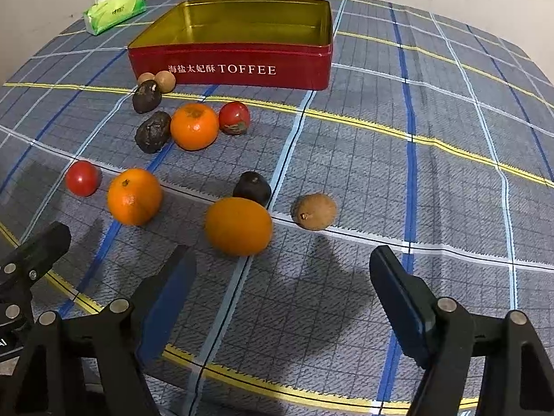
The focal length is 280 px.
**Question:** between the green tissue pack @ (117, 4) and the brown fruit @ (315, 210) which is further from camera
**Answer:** It's the green tissue pack.

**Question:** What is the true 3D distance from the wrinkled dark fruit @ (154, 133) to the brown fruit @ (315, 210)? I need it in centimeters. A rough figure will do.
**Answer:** Straight line: 14 centimeters.

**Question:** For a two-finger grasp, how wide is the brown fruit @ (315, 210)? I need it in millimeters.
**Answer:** Looks like 29 millimeters.

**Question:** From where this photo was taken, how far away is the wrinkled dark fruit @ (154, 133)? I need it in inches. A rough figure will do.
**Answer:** Estimated at 8 inches.

